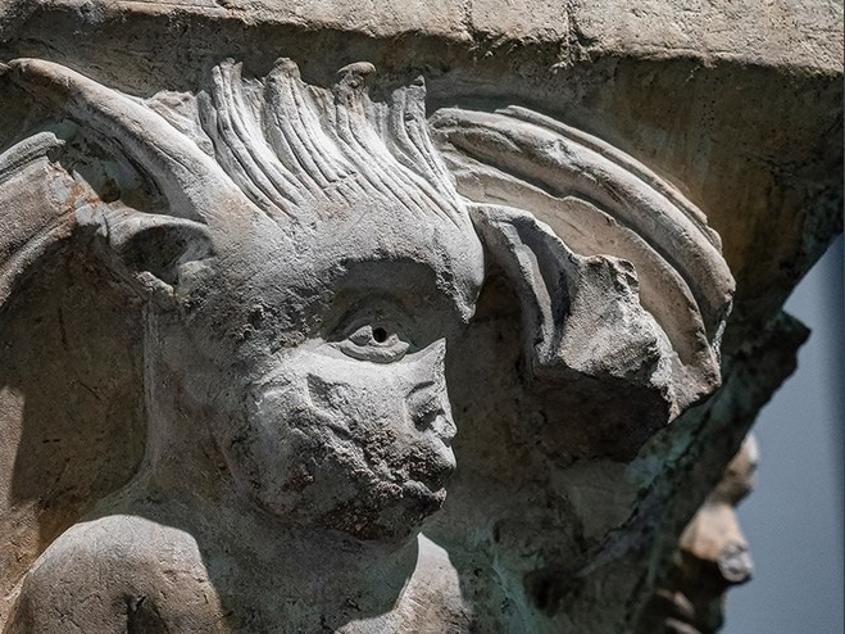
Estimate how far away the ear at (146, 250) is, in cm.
130.0
